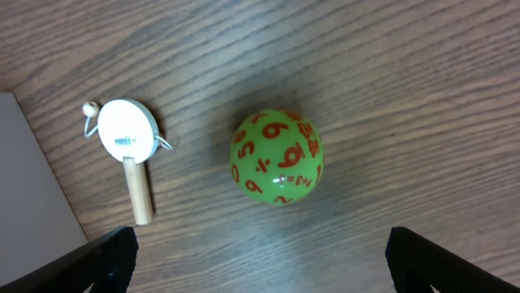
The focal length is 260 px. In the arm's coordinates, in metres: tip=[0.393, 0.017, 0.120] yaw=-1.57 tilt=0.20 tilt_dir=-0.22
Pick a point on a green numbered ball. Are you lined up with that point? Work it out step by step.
Green numbered ball: at (277, 146)
Spot straight below the gripper: (253, 178)
Gap right in the image ~ 0.014 m
Gap up in the image ~ 0.019 m
Image right, in the arm's axes = (cos(yaw), sin(yaw)) = (cos(-1.57), sin(-1.57)) = (0.001, -1.000)
Image up, in the arm's axes = (-sin(yaw), cos(yaw)) = (1.000, 0.001)
Move = gap right * image right + gap up * image up = 0.014 * (0.001, -1.000) + 0.019 * (1.000, 0.001) = (0.019, -0.014) m
New position = tip + move = (0.393, 0.017) + (0.019, -0.014) = (0.412, 0.003) m
Length of the move = sqrt(0.019**2 + (-0.014)**2) = 0.024 m
Lined up (within 0.02 m)? 0.024 >= 0.02, so no
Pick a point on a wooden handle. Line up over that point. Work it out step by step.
Wooden handle: at (134, 170)
Spot straight below the gripper: (253, 178)
Gap right in the image ~ -0.092 m
Gap up in the image ~ -0.012 m, ignoring height (the point only appears above the landing spot because of the viewpoint)
Image right, in the arm's axes = (cos(yaw), sin(yaw)) = (cos(-1.57), sin(-1.57)) = (0.001, -1.000)
Image up, in the arm's axes = (-sin(yaw), cos(yaw)) = (1.000, 0.001)
Move = gap right * image right + gap up * image up = -0.092 * (0.001, -1.000) + (-0.012) * (1.000, 0.001) = (-0.012, 0.092) m
New position = tip + move = (0.393, 0.017) + (-0.012, 0.092) = (0.381, 0.109) m
Length of the move = sqrt((-0.012)**2 + 0.092**2) = 0.093 m
Lined up to begin with (within 0.02 m)? 0.093 >= 0.02, so no
